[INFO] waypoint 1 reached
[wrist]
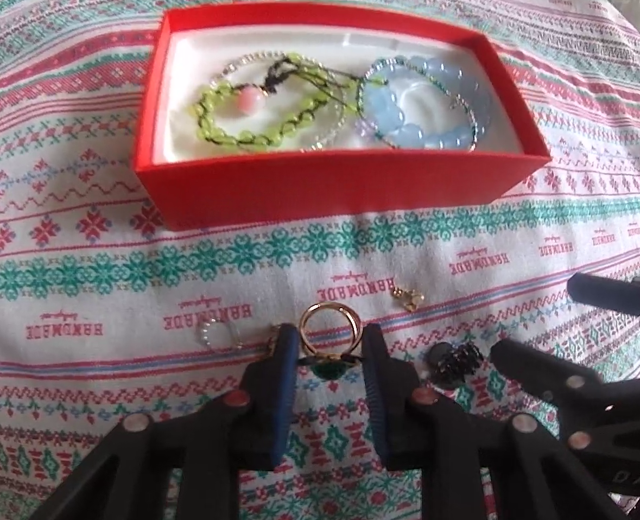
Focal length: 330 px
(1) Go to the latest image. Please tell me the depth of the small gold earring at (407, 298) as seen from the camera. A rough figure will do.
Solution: 16 cm
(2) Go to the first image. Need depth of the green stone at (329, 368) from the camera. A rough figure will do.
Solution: 13 cm
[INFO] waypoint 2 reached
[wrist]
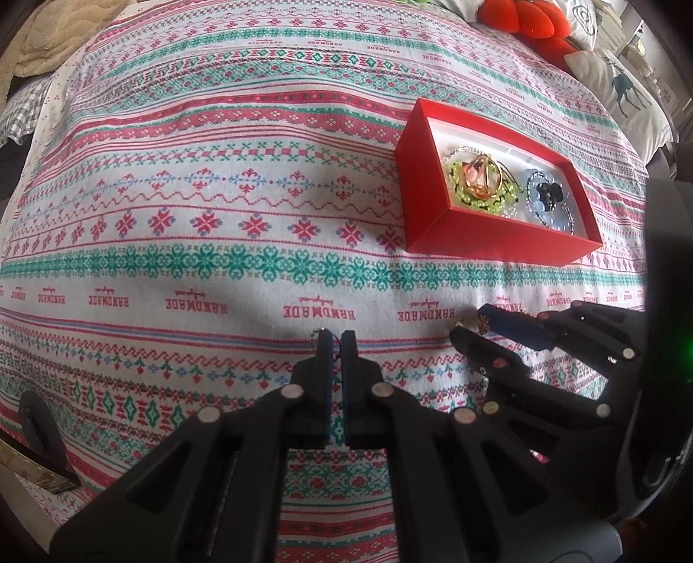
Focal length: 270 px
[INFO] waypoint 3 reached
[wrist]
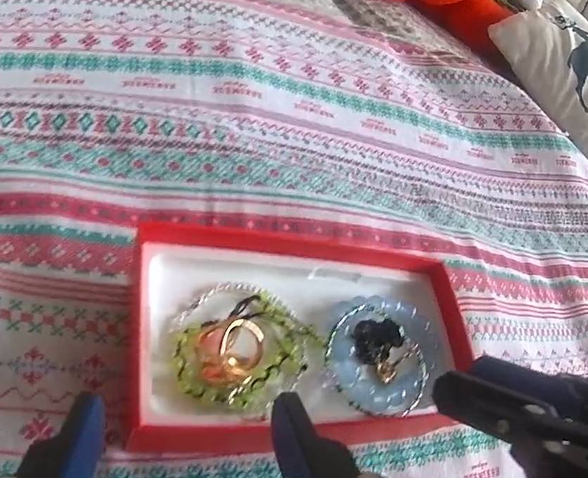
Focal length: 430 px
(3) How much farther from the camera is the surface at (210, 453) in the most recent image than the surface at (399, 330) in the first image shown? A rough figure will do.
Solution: 3 cm
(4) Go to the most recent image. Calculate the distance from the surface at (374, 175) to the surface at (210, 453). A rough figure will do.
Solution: 26 cm
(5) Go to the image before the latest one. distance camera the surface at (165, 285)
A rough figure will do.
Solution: 13 cm
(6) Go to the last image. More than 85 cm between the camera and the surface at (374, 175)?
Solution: no
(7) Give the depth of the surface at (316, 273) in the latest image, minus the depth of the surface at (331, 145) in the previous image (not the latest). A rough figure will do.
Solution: 5 cm
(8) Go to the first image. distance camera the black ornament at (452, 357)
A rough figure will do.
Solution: 15 cm
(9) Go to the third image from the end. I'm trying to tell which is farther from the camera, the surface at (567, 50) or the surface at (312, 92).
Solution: the surface at (567, 50)
